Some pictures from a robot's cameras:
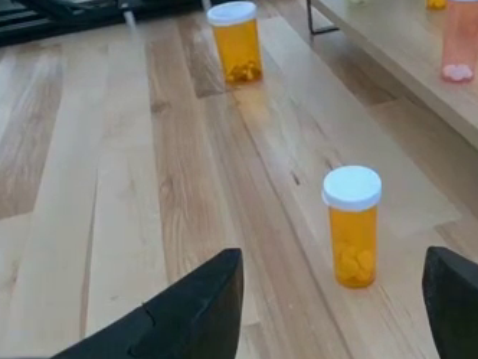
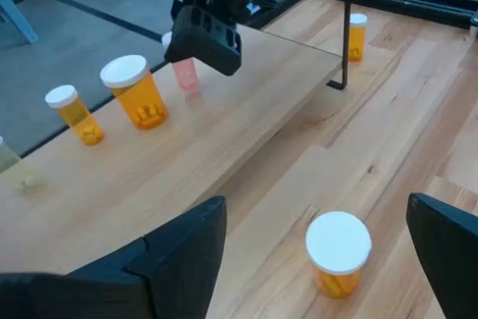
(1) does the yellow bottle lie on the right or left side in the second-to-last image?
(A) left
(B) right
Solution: B
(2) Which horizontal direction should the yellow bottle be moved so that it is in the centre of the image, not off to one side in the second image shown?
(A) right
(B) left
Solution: A
